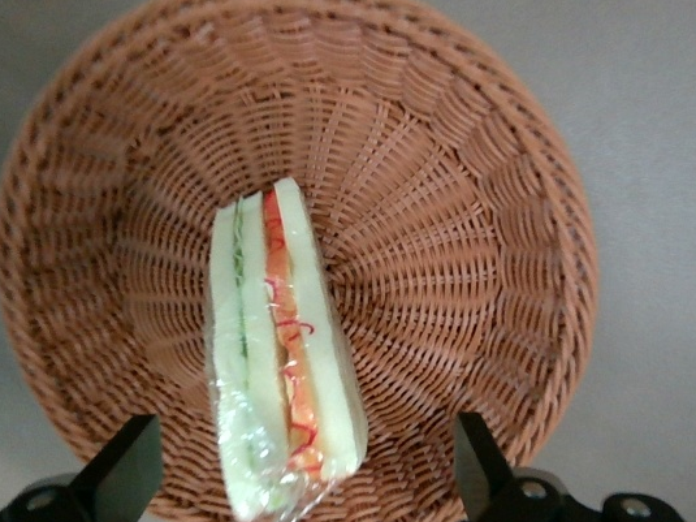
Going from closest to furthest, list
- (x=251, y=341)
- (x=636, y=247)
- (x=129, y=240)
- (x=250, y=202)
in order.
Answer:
(x=251, y=341) < (x=250, y=202) < (x=636, y=247) < (x=129, y=240)

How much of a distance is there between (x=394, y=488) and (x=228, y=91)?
0.770 ft

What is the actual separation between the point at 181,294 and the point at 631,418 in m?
0.27

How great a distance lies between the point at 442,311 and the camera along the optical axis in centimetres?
28.2

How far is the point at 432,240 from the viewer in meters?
0.27

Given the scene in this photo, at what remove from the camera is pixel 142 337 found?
0.30m

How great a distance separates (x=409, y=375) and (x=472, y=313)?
2.05 inches

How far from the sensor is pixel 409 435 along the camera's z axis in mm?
296

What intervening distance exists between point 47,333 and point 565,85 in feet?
0.98

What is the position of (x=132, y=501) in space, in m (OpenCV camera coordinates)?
(-0.054, 0.060, 0.129)

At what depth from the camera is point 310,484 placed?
0.647ft

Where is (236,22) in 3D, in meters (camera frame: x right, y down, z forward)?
(-0.050, -0.106, 0.225)

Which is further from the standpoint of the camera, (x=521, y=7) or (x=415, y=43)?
(x=521, y=7)

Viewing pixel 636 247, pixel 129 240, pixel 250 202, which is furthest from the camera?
pixel 129 240

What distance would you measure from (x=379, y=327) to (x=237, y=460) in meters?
0.12

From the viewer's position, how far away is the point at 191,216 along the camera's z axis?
0.28m

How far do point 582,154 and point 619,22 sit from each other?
0.216 ft

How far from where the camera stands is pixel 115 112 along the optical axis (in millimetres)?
250

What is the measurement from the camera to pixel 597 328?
0.926 feet

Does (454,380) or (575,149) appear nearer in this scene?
(575,149)

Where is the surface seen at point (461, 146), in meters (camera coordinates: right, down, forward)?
(0.058, -0.058, 0.254)

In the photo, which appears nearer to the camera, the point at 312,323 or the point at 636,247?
the point at 312,323

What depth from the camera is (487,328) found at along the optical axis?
283mm
